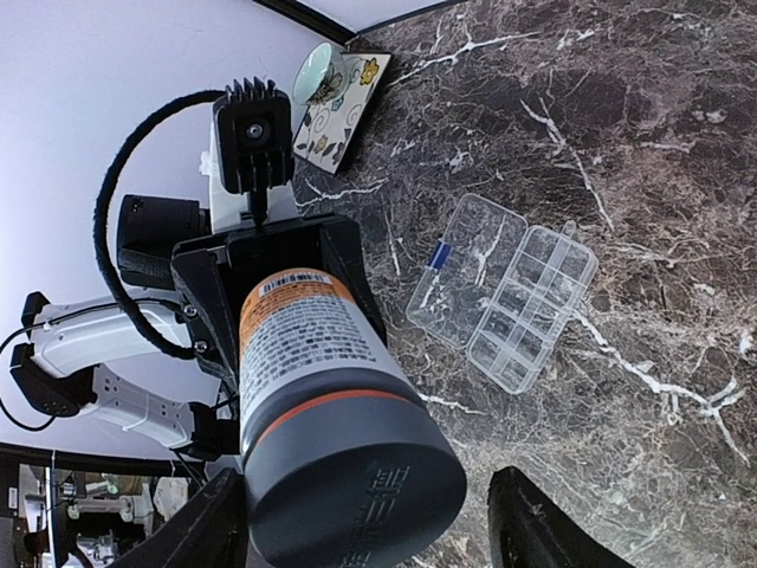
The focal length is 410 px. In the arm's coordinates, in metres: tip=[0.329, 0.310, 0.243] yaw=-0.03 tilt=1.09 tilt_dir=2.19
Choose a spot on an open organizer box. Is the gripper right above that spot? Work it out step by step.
Open organizer box: pixel (503, 302)
Going straight down, the gripper lands at: (621, 428)
Gap right in the image: about -0.093 m
Gap up in the image: about 0.116 m
Image right, in the arm's axes = (cos(yaw), sin(yaw)) = (cos(-0.03), sin(-0.03)) = (1.000, -0.030)
Image up, in the arm's axes = (-sin(yaw), cos(yaw)) = (0.030, 1.000)
Move = gap right * image right + gap up * image up = -0.093 * (1.000, -0.030) + 0.116 * (0.030, 1.000) = (-0.090, 0.119) m
New position = tip + move = (0.329, 0.310) + (-0.090, 0.119) = (0.239, 0.429) m
Length of the move = sqrt((-0.090)^2 + 0.119^2) = 0.149 m
Lined up (within 0.02 m)? 0.149 >= 0.02, so no
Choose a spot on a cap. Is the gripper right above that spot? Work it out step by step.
Cap: pixel (356, 475)
Going straight down, the gripper lands at: (621, 428)
Gap right in the image: about 0.018 m, after correcting for the viewing angle (in raw pixels, the point is left of the landing spot)
Gap up in the image: about 0.008 m, after correcting for the viewing angle (in raw pixels, the point is below the landing spot)
Image right, in the arm's axes = (cos(yaw), sin(yaw)) = (cos(-0.03), sin(-0.03)) = (1.000, -0.030)
Image up, in the arm's axes = (-sin(yaw), cos(yaw)) = (0.030, 1.000)
Move = gap right * image right + gap up * image up = 0.018 * (1.000, -0.030) + 0.008 * (0.030, 1.000) = (0.018, 0.007) m
New position = tip + move = (0.329, 0.310) + (0.018, 0.007) = (0.347, 0.317) m
Length of the move = sqrt(0.018^2 + 0.007^2) = 0.019 m
Lined up (within 0.02 m)? 0.019 < 0.02, so yes
